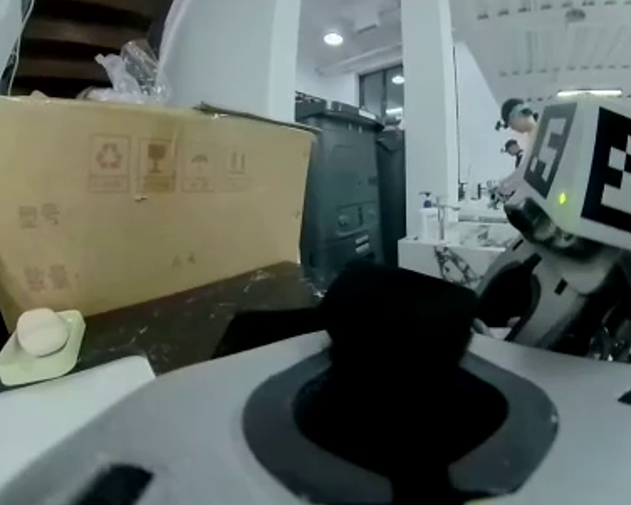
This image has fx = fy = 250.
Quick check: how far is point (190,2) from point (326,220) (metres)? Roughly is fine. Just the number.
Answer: 1.70
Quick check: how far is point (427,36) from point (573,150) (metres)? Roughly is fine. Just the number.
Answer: 1.52
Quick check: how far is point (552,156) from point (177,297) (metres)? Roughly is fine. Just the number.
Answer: 0.45
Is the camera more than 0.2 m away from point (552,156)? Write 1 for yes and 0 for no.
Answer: 0
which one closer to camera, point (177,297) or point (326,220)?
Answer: point (177,297)
